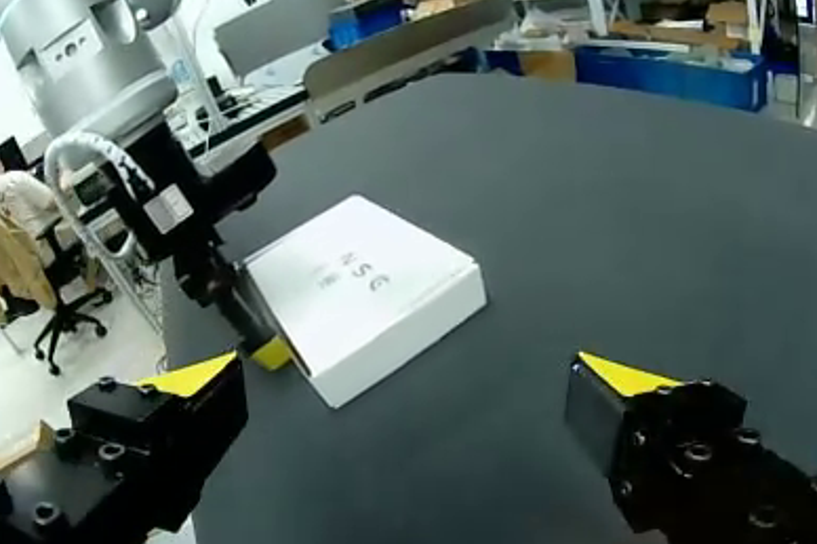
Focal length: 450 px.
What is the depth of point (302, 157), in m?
0.770
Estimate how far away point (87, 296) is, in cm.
216.4
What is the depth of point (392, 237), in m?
0.366
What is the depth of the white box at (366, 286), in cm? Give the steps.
Physical size ≈ 13.6 cm
Opposite edges: (286, 337), (440, 240)
Size in the image = √((440 - 286)² + (337 - 240)²) = 182 px
Distance = focal length · physical size / size in the image = 450 · 13.6 / 182 = 33.6 cm
